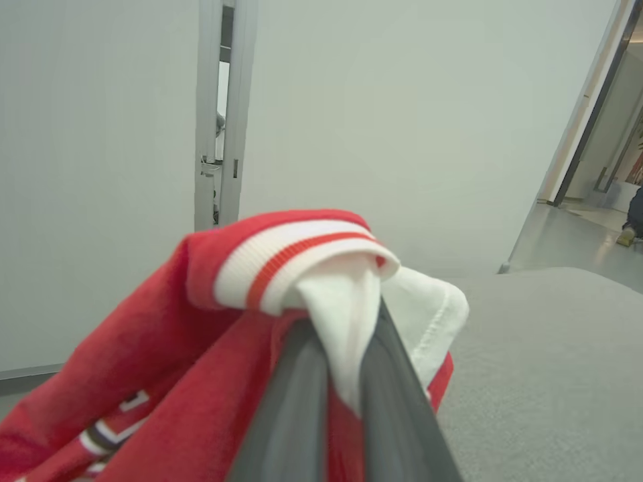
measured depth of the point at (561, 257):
1.946 metres
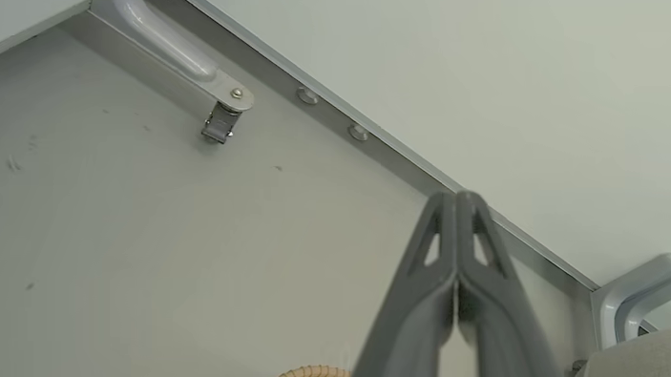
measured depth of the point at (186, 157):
0.674 metres
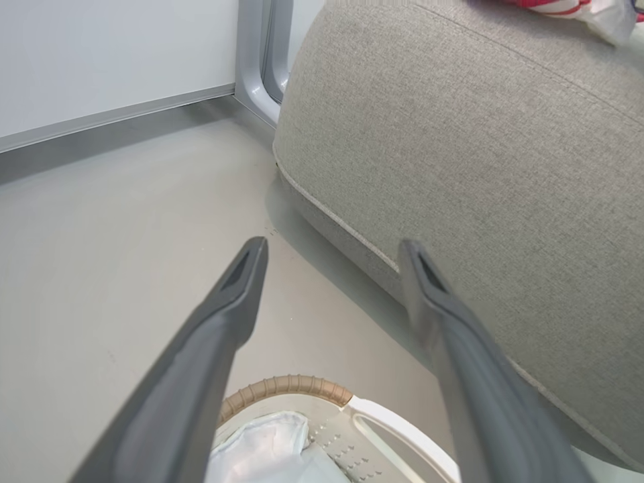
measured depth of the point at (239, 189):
0.541 metres
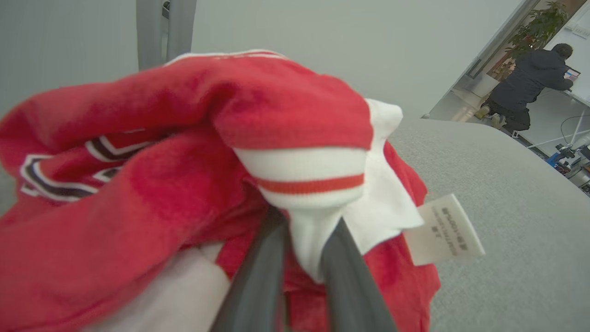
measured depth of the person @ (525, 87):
2.002 metres
